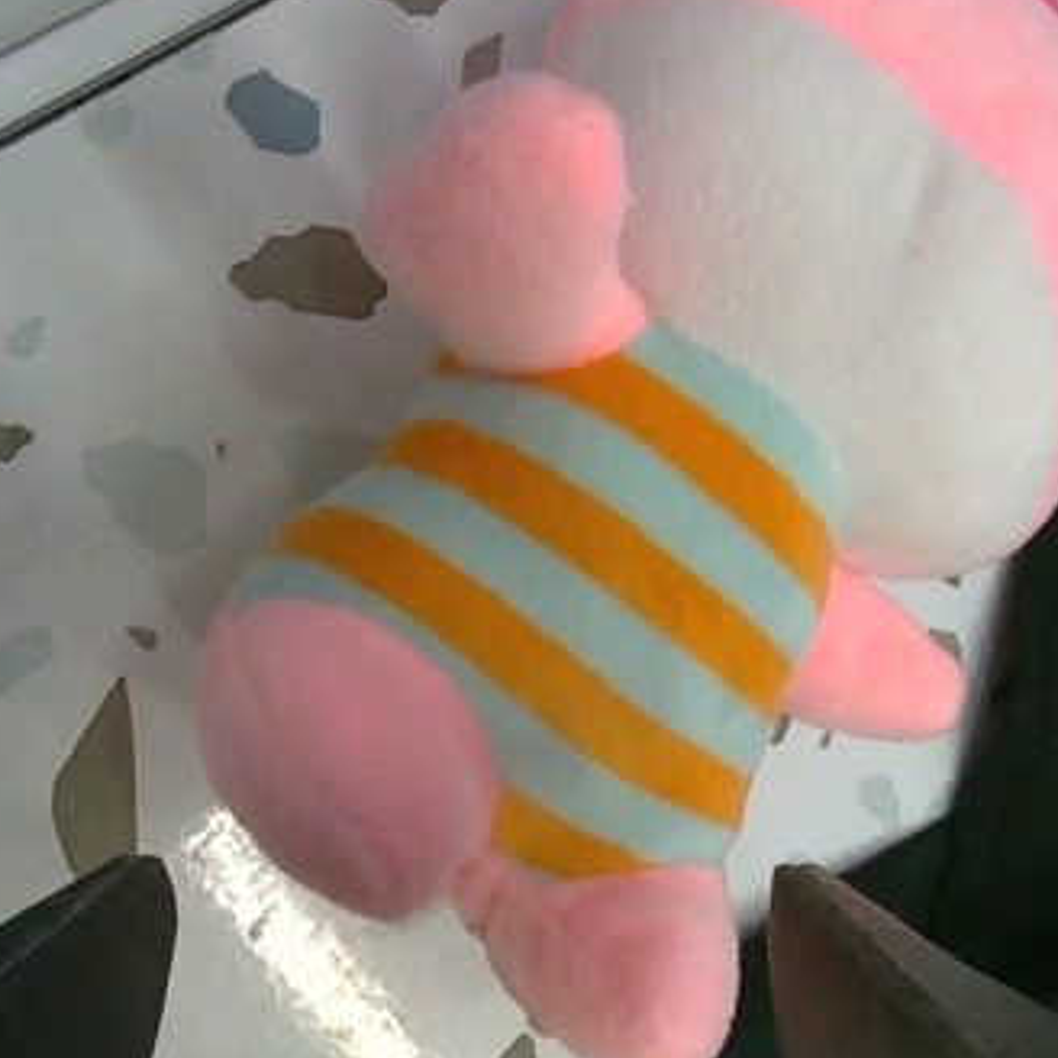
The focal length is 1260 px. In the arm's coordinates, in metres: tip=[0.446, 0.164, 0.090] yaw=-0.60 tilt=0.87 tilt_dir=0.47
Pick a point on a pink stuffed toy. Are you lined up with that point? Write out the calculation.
Pink stuffed toy: pixel (769, 272)
Where the gripper would land if lowered straight down: (418, 870)
Error right in the image: about 0.042 m
Error up in the image: about 0.075 m
Image right, in the arm's axes = (cos(yaw), sin(yaw)) = (cos(-0.60), sin(-0.60)) = (0.825, -0.565)
Image up, in the arm's axes = (-sin(yaw), cos(yaw)) = (0.565, 0.825)
Move = error right * image right + error up * image up = 0.042 * (0.825, -0.565) + 0.075 * (0.565, 0.825) = (0.077, 0.038) m
Target = tip + move = (0.446, 0.164) + (0.077, 0.038) = (0.523, 0.202) m
Distance to move = sqrt(0.077^2 + 0.038^2) = 0.086 m
Lined up (within 0.02 m)? 0.086 >= 0.02, so no
